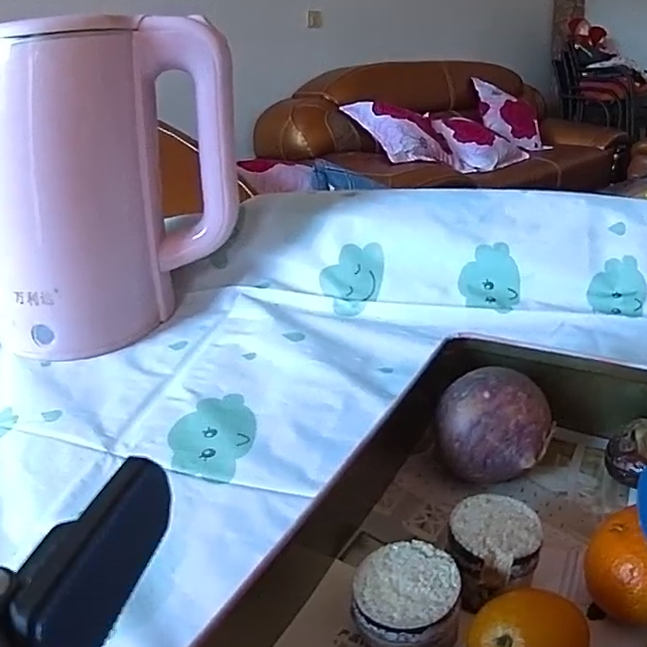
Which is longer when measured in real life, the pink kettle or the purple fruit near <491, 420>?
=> pink kettle
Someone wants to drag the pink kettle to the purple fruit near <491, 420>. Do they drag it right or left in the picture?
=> right
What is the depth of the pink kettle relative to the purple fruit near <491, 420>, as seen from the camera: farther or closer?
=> farther
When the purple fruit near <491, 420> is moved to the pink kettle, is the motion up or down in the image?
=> up
